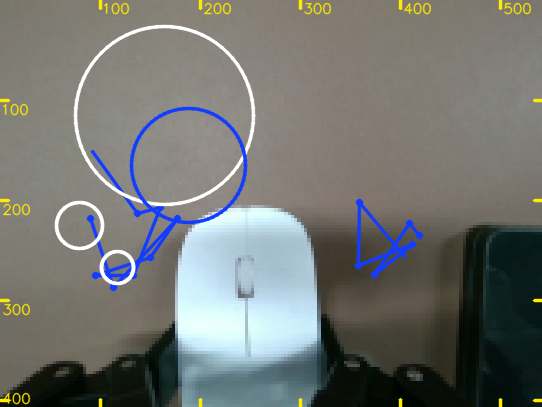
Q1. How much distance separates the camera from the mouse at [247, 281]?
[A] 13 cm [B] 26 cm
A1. [A]

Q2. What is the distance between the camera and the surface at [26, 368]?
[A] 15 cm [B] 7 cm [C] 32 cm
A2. [A]

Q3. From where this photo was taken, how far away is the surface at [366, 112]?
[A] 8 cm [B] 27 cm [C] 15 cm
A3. [C]

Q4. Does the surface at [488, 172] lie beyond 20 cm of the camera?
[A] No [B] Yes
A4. [A]

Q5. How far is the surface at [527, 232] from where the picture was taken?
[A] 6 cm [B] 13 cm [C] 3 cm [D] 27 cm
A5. [B]

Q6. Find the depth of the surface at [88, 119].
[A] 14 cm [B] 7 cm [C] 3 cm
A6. [A]

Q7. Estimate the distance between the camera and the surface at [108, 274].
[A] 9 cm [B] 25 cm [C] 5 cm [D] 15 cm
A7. [D]

